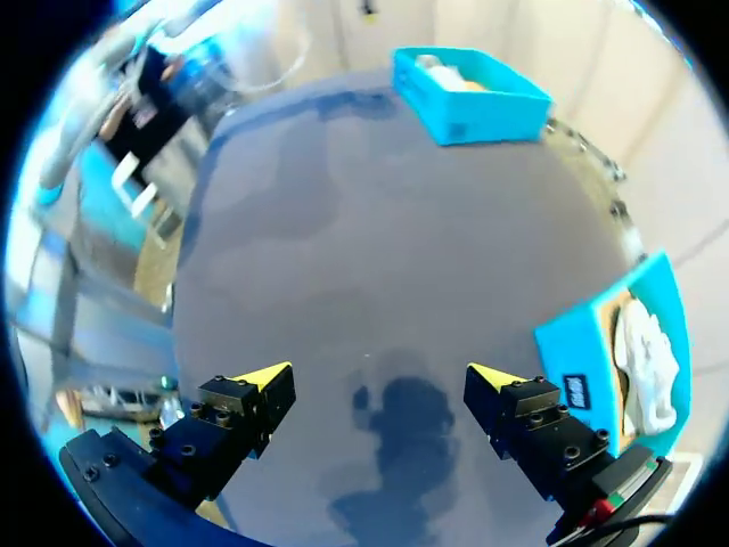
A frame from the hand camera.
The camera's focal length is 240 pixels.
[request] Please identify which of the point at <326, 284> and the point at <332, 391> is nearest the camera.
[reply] Pretty sure it's the point at <332, 391>.
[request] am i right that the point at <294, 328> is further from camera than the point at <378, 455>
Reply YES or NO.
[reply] YES
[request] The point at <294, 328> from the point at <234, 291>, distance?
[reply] My estimate is 0.145 m.
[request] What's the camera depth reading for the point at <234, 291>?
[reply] Close to 0.372 m.
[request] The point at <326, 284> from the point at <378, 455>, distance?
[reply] It comes to 0.267 m.
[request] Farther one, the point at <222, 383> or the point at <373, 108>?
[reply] The point at <373, 108> is the farther one.
